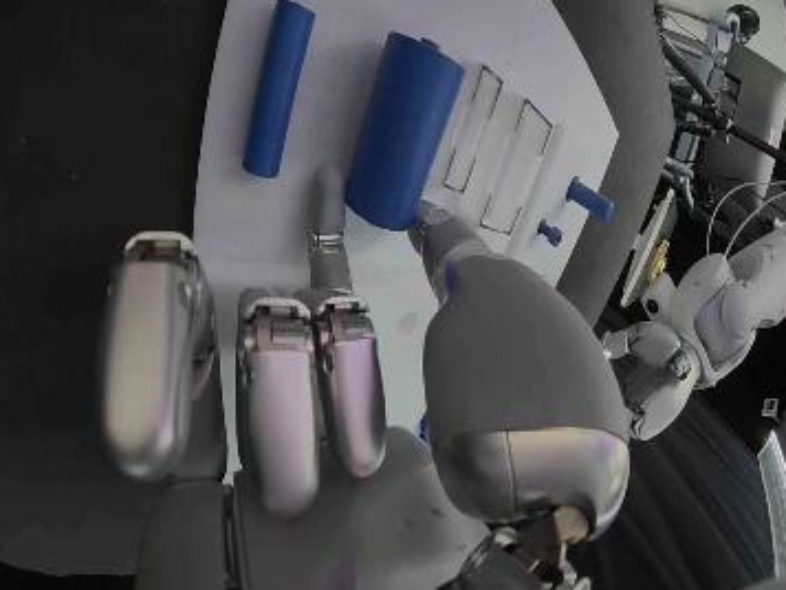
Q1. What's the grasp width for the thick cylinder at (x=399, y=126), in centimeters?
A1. Around 3.1 centimeters

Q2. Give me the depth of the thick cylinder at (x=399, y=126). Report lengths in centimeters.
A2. Around 10.7 centimeters

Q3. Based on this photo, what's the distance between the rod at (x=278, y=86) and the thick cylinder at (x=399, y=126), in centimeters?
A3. Around 4.5 centimeters

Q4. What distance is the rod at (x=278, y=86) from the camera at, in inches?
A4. Around 3.6 inches

